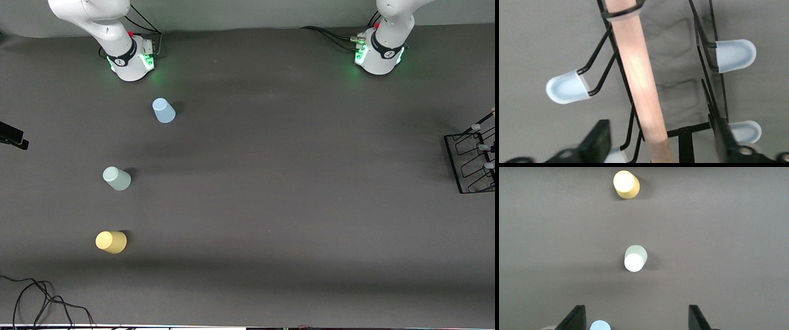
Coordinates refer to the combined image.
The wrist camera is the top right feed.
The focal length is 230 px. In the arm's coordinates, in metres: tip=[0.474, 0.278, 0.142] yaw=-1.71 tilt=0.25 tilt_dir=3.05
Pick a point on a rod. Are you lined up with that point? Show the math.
Rod: pixel (637, 79)
Going straight down, the gripper lands at: (663, 137)
Gap right in the picture ≈ -0.009 m
Gap up in the picture ≈ 0.063 m
Picture right, in the arm's axes = (cos(yaw), sin(yaw)) = (cos(-1.71), sin(-1.71)) = (-0.139, -0.990)
Picture up, in the arm's axes = (-sin(yaw), cos(yaw)) = (0.990, -0.139)
Move = gap right * picture right + gap up * picture up = -0.009 * (-0.139, -0.990) + 0.063 * (0.990, -0.139) = (0.064, 0.000) m
Target = tip + move = (0.474, 0.278) + (0.064, 0.000) = (0.538, 0.278) m
Distance to move = sqrt(0.064^2 + 0.000^2) = 0.064 m
Lined up (within 0.02 m)? 0.064 >= 0.02, so no
